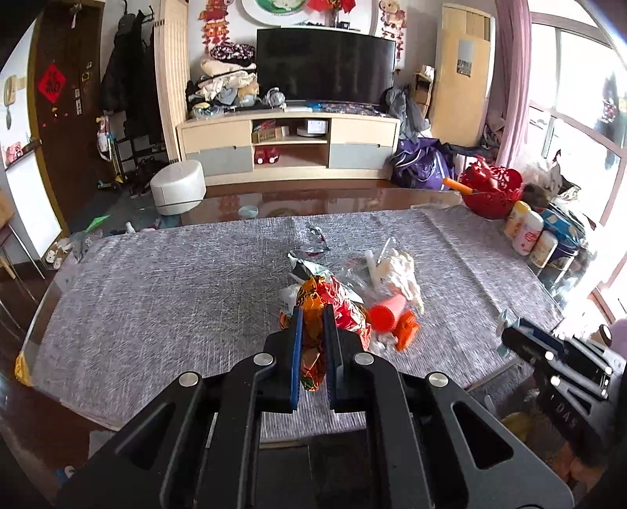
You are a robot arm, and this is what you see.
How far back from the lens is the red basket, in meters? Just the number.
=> 0.50
